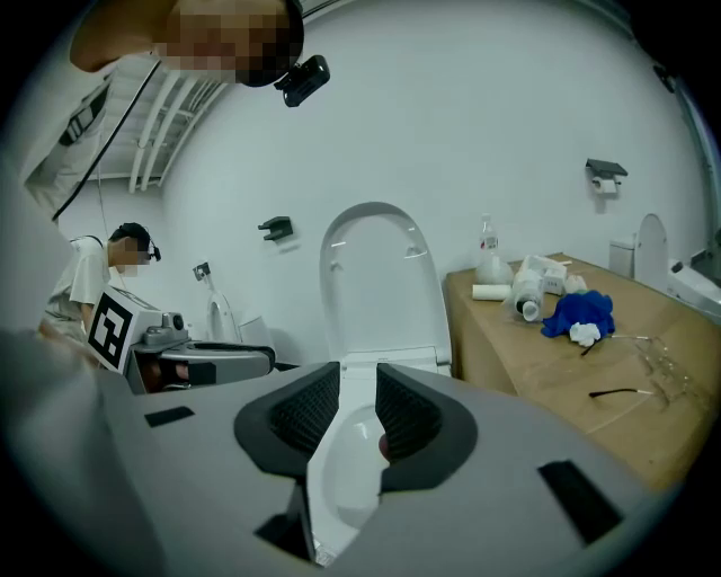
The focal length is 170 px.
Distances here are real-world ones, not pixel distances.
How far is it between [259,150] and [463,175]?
112.5 centimetres

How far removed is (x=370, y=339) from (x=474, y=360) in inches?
12.95

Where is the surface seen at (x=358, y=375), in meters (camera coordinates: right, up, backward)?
(0.002, -0.302, -0.515)

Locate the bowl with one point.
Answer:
(355, 451)

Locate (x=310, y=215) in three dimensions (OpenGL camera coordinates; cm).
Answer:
(-24.4, 34.6, -82.3)

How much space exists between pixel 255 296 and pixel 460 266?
1.288m

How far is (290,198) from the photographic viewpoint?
832 millimetres

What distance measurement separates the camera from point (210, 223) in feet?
3.691

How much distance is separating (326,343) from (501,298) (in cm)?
94.3

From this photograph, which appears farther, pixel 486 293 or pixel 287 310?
pixel 287 310

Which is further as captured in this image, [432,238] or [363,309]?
[432,238]

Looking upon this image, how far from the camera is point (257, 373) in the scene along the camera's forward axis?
5.23 inches

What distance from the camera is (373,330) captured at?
555 millimetres

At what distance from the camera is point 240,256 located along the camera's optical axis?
1081 millimetres

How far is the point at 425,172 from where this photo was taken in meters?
0.604

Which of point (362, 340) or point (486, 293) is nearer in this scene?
point (486, 293)

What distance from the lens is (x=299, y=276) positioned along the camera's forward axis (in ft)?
3.111

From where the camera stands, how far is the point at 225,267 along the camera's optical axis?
3.864 feet
